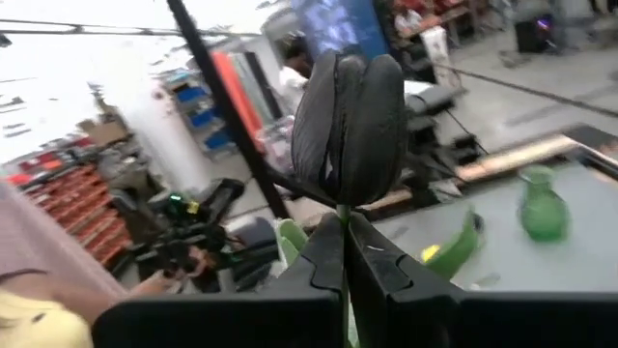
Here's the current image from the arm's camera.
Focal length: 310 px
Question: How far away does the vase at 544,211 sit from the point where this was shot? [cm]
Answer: Roughly 54.6 centimetres from the viewpoint.

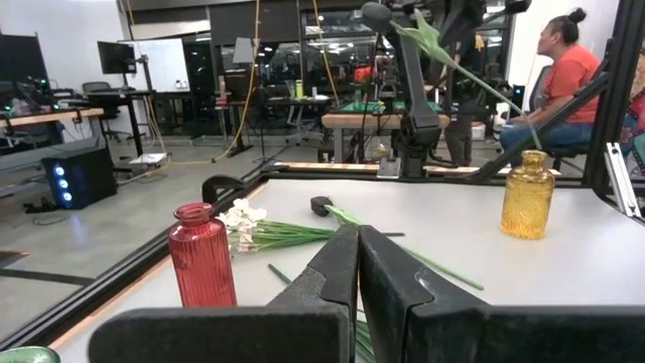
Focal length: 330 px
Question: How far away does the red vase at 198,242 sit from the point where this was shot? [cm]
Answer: Roughly 28.8 centimetres from the viewpoint.

